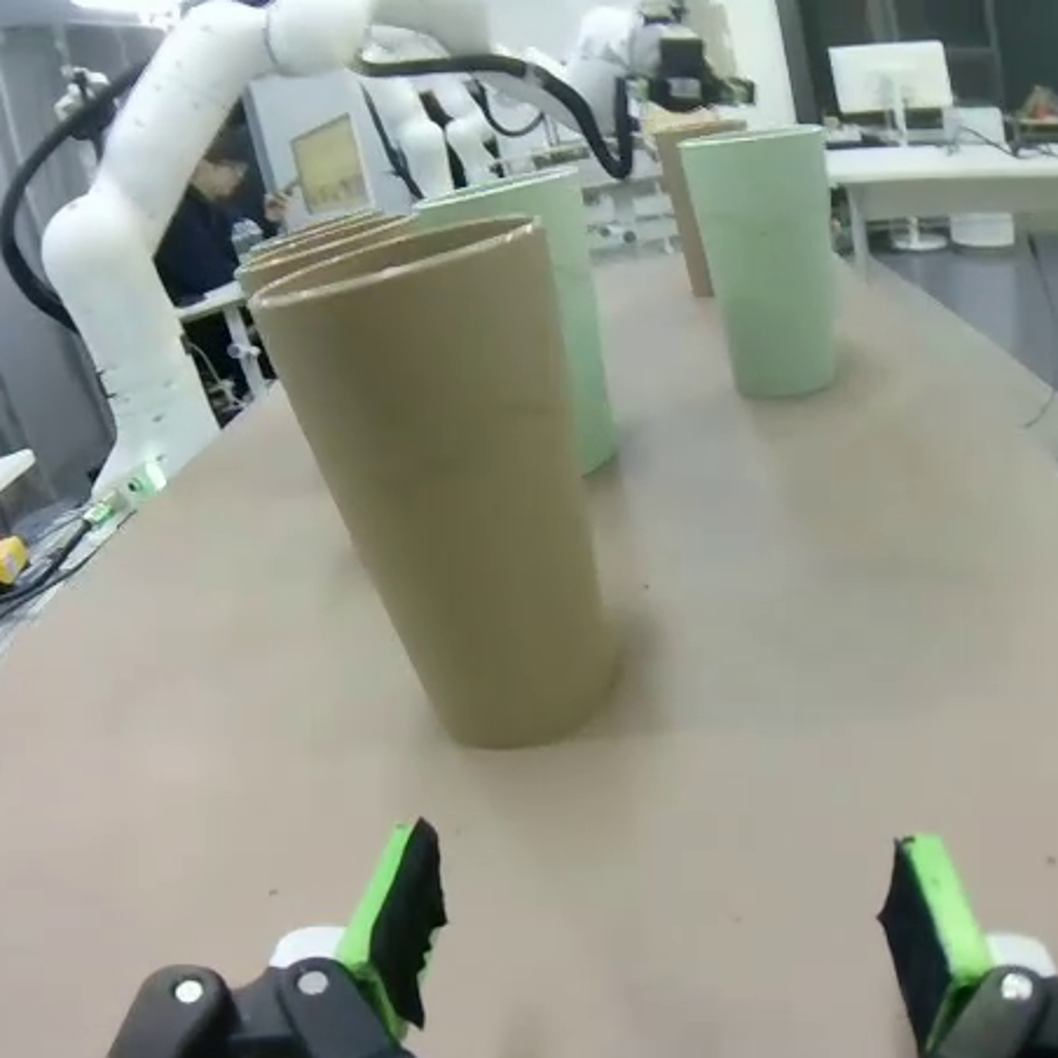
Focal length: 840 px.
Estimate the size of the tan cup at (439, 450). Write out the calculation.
Actual size ≈ 17.3 cm
Opposite edges: (391, 243), (509, 744)
Size in pixels = √((509 − 391)² + (744 − 243)²) = 515 px
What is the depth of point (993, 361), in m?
3.005
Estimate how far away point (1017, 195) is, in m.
1.501
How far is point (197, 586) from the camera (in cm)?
44.3
